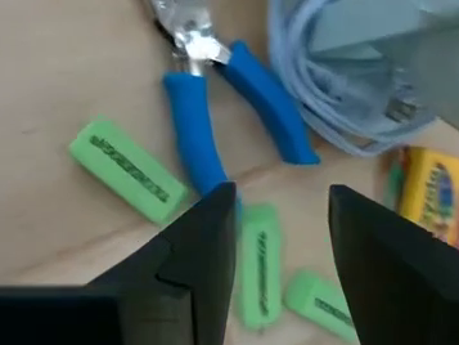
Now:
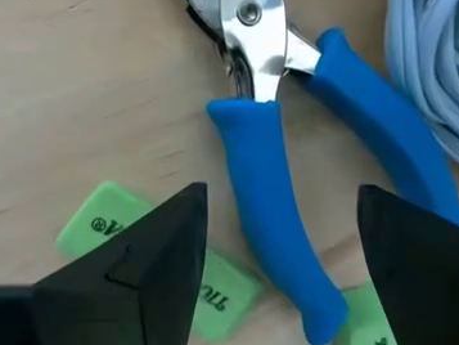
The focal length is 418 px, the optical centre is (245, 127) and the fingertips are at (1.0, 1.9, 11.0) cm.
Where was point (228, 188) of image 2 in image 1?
[172, 128]
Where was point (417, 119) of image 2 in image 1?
[286, 97]
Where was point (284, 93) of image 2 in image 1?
[208, 76]
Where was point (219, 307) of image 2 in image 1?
[163, 200]
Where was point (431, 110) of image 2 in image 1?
[294, 92]
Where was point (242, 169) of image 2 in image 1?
[182, 116]
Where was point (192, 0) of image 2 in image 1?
[158, 16]
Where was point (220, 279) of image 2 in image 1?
[165, 183]
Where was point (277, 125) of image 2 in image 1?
[204, 91]
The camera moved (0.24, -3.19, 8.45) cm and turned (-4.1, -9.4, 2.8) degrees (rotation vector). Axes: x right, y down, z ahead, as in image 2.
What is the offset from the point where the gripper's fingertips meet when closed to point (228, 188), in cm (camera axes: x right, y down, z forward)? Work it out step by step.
Same point in image 1: (172, 128)
Lens distortion: small
With the camera's turn undone = (172, 128) rotated by (4.1, 9.4, -2.8) degrees = (241, 100)
Parallax in y = 100 − 188 = -88 px
Pixels from centre = 100 − 127 = -27 px
Depth = (focal length × move down − pixels from centre × move ahead) / parallax = (418 × (-3.19) − (-27) × 8.45) / (-88) = (-1333.42 − (-228.15)) / (-88) = -1105.27 / (-88) = 12.6 cm
Right of the camera = (x − centre x) × depth / focal length = (228 − 245) × 12.6 / 418 = -0.5 cm
Down from the camera = (y − centre y) × depth / focal length = (188 − 127) × 12.6 / 418 = 1.8 cm
Offset = (right, down, depth) − fingertips = (-0.5, 1.8, 12.6) − (1.0, 1.9, 11.0) = (-1.5, -0.1, 1.6) cm
If I closed now, would that point be between the fingertips? maybe
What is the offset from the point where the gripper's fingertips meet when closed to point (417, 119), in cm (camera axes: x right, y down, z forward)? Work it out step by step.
Same point in image 1: (286, 97)
Lens distortion: small
With the camera's turn undone = (286, 97) rotated by (4.1, 9.4, -2.8) degrees = (355, 62)
Parallax in x = 355 − 417 = -62 px
Pixels from centre = 355 − 245 = 110 px
Depth = (focal length × move right − pixels from centre × move ahead) / parallax = (418 × 0.24 − 110 × 8.45) / (-62) = (100.32 − 929.5) / (-62) = -829.18 / (-62) = 13.4 cm
Right of the camera = (x − centre x) × depth / focal length = (417 − 245) × 13.4 / 418 = 5.5 cm
Down from the camera = (y − centre y) × depth / focal length = (119 − 127) × 13.4 / 418 = -0.3 cm
Offset = (right, down, depth) − fingertips = (5.5, -0.3, 13.4) − (1.0, 1.9, 11.0) = (4.5, -2.2, 2.4) cm
If I closed now, would that point be between the fingertips? no
